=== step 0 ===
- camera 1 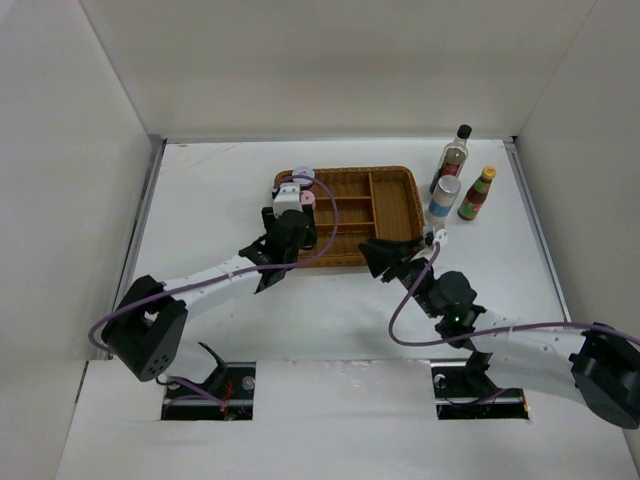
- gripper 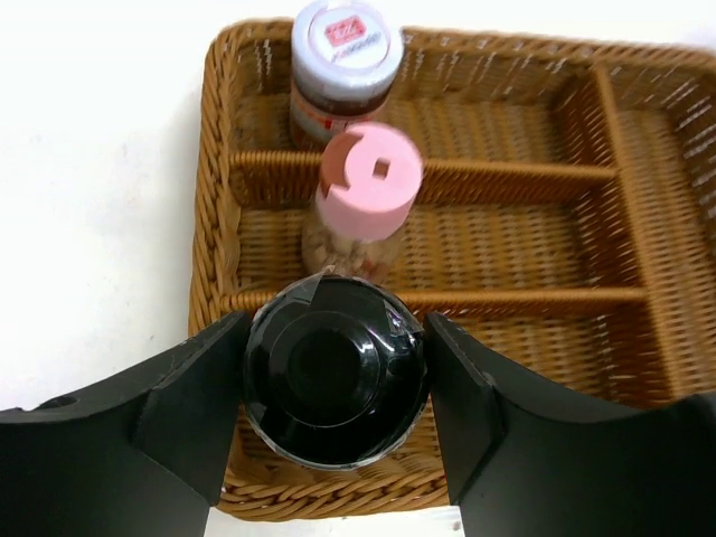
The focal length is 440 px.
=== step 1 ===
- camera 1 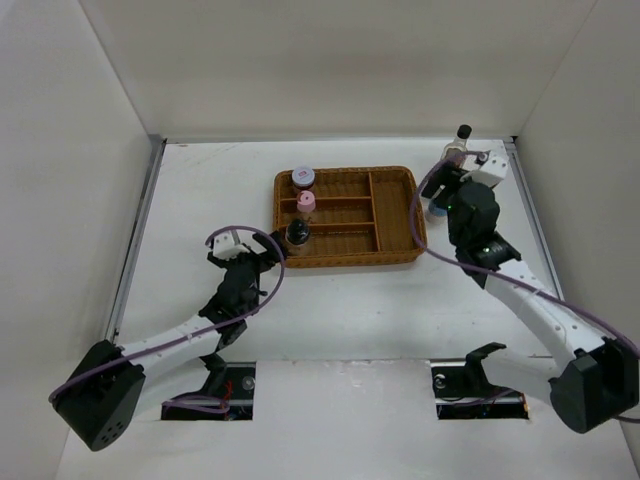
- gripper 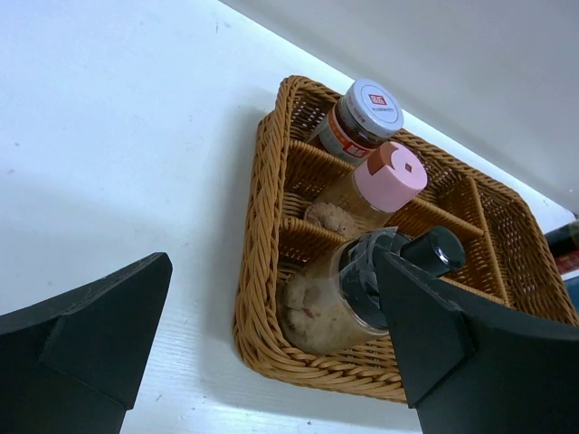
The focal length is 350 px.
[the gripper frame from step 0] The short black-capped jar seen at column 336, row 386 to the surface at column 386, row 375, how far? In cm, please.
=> 1.5 cm
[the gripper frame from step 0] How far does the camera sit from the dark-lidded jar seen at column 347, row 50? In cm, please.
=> 23.2 cm
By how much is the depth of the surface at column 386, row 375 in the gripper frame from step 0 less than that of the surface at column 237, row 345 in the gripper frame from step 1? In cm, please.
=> 12.9 cm
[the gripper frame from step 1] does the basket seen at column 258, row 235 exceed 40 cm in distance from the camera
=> no
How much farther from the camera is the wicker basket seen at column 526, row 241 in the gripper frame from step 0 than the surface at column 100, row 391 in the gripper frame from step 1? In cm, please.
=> 22.5 cm
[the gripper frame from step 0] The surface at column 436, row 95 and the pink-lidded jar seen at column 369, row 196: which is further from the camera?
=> the surface at column 436, row 95
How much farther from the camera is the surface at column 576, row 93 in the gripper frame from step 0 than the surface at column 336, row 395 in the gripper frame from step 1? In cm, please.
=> 5.0 cm
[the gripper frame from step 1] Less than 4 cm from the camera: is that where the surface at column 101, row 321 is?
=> no
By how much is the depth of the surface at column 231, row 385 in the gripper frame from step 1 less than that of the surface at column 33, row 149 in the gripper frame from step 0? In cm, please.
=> 5.5 cm
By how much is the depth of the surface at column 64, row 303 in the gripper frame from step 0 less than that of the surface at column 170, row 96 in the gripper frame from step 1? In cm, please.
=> 7.4 cm
